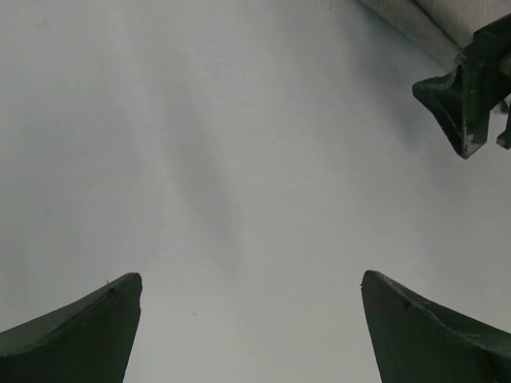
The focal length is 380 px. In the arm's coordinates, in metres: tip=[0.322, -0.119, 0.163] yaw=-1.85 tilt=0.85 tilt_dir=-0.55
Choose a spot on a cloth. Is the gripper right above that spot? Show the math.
Cloth: at (440, 26)
Spot straight below the gripper: (197, 242)
Error right in the image ≈ 0.218 m
Error up in the image ≈ 0.186 m
Image right, in the arm's axes = (cos(yaw), sin(yaw)) = (cos(-1.85), sin(-1.85)) = (-0.276, -0.961)
Image up, in the arm's axes = (-sin(yaw), cos(yaw)) = (0.961, -0.276)
Move = error right * image right + error up * image up = 0.218 * (-0.276, -0.961) + 0.186 * (0.961, -0.276) = (0.119, -0.261) m
Target = tip + move = (0.322, -0.119) + (0.119, -0.261) = (0.441, -0.380) m
Length of the move = sqrt(0.119^2 + (-0.261)^2) = 0.287 m
Lined up (within 0.02 m)? 0.287 >= 0.02, so no
